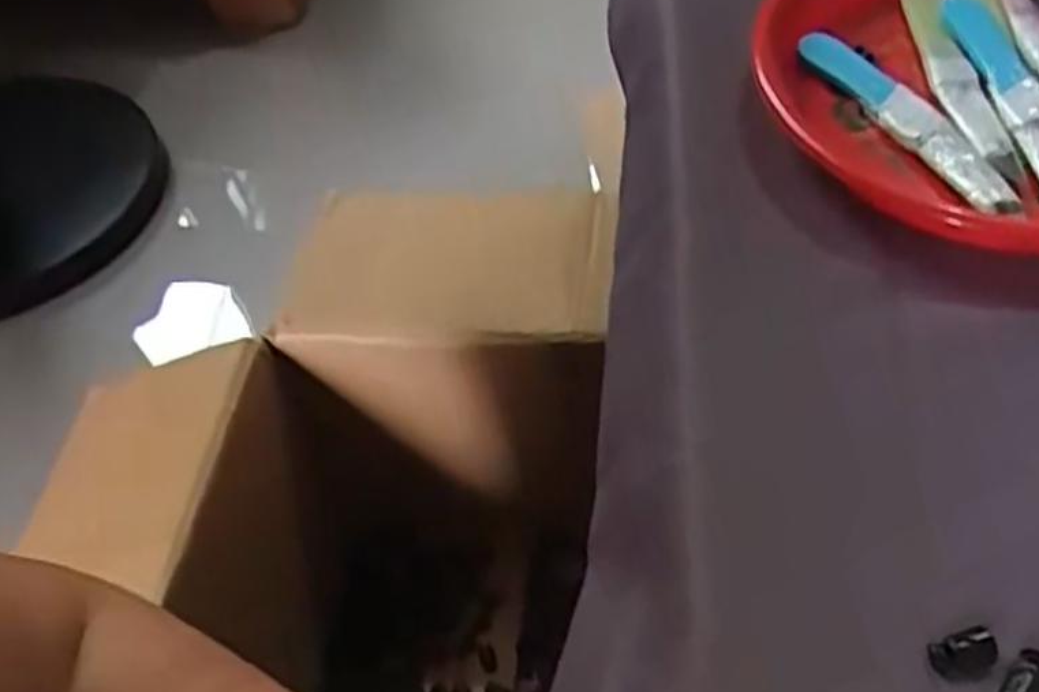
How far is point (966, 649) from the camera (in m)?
0.320
